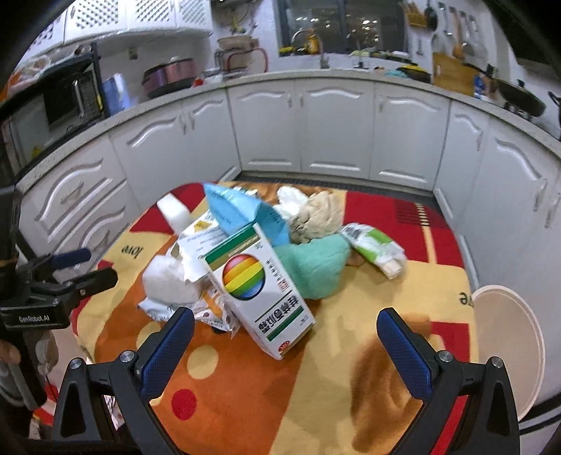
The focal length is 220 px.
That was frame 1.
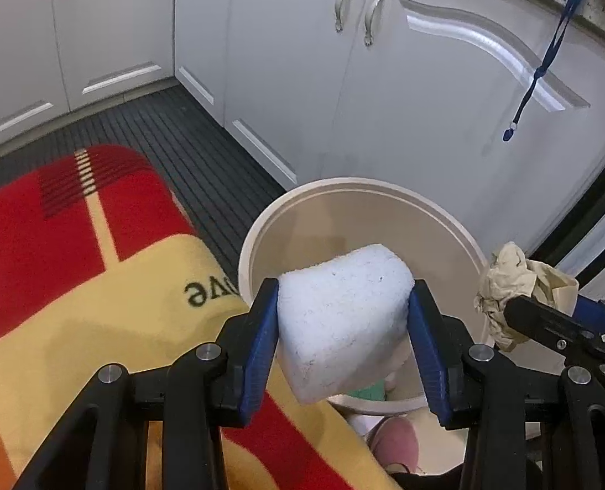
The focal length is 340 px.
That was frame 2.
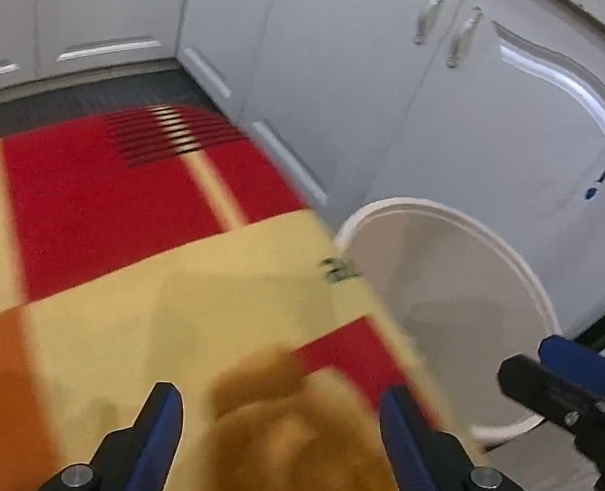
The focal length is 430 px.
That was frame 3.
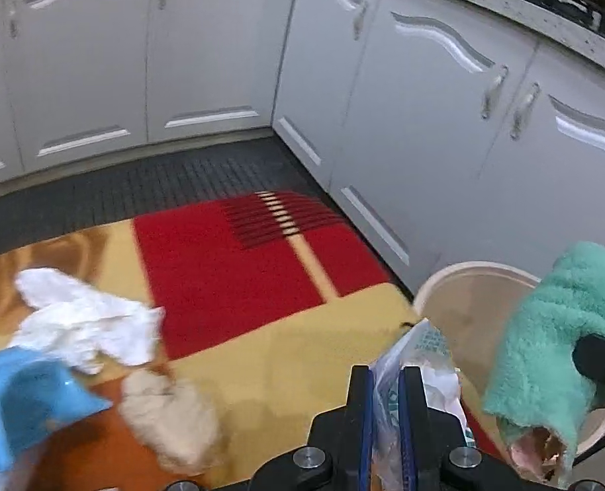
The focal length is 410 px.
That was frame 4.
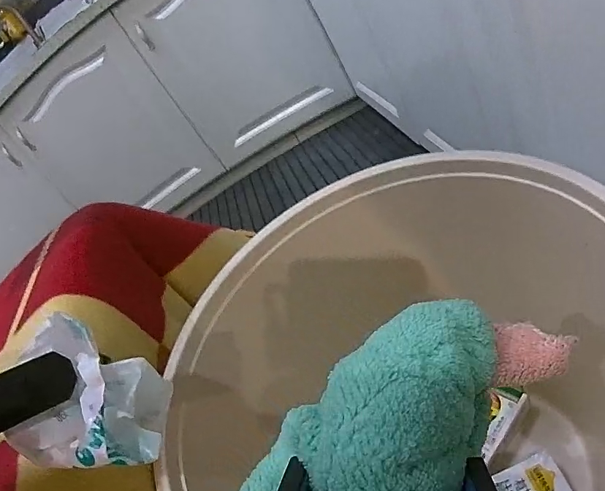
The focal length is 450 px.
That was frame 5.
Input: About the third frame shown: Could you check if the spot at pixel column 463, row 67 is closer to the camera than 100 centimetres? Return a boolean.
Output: true
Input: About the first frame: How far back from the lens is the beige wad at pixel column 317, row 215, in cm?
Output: 22.4 centimetres
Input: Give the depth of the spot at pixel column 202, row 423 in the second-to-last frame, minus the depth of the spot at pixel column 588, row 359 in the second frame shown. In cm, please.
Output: 9.1 centimetres
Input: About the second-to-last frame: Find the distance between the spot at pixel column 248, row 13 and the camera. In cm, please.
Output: 114.0 centimetres
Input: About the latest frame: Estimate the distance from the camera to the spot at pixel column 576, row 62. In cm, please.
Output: 31.6 centimetres
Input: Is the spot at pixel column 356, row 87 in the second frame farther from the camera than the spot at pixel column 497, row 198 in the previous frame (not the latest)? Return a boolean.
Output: false
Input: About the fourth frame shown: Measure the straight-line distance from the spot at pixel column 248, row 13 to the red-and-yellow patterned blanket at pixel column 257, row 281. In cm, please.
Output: 113.8 centimetres
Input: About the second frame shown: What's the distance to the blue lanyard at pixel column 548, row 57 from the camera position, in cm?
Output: 25.4 centimetres
